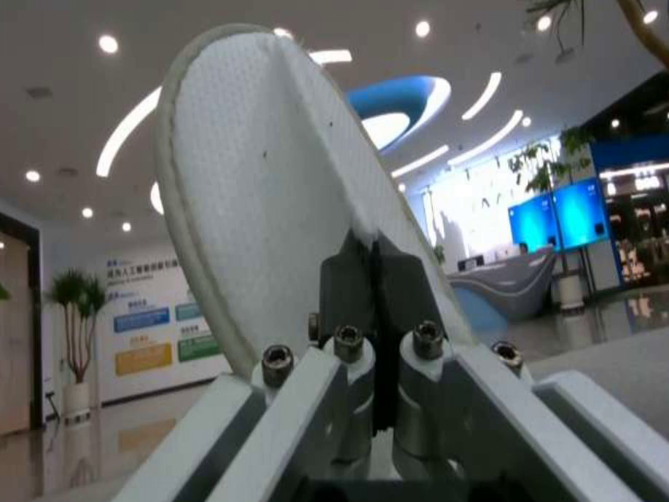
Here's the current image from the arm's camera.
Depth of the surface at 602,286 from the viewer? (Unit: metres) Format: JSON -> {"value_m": 4.99}
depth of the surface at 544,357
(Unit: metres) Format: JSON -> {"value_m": 2.89}
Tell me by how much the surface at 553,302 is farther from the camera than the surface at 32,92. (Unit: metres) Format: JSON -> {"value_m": 1.39}
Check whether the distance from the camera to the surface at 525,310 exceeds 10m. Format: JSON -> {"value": false}
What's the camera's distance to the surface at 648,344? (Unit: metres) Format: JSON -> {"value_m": 2.65}
